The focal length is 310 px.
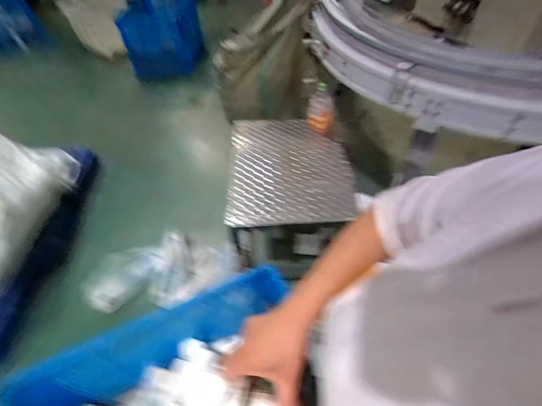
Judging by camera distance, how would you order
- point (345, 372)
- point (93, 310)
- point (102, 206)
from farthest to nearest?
point (102, 206) > point (93, 310) > point (345, 372)

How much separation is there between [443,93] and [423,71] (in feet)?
0.377

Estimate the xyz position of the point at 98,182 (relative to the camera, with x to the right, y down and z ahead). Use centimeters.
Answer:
(-116.2, -14.1, 207.4)

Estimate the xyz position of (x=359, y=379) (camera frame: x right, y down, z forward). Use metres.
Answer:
(0.071, 0.141, 0.246)

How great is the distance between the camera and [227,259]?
1391 mm

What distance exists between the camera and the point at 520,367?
0.527 feet

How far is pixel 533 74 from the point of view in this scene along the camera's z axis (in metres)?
0.996

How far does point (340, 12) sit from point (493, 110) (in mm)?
855

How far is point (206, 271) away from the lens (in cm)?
152.1

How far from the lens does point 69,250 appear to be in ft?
5.495

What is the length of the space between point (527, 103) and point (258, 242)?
114.9 cm

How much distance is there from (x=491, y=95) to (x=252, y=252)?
3.687 ft

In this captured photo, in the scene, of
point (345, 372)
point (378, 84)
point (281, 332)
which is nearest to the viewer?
point (345, 372)

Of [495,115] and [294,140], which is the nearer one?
[495,115]

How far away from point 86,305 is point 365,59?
1649mm

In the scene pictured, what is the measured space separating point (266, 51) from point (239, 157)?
0.792m

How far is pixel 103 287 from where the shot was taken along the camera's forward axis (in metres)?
1.418

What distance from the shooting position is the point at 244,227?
3.766 ft

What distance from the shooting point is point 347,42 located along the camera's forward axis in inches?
51.87

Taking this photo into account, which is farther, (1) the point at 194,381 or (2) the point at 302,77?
(2) the point at 302,77

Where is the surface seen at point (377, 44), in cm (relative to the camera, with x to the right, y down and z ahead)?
(44.1, -65.7, 127.7)

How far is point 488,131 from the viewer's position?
1.053m

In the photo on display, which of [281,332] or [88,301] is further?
[88,301]
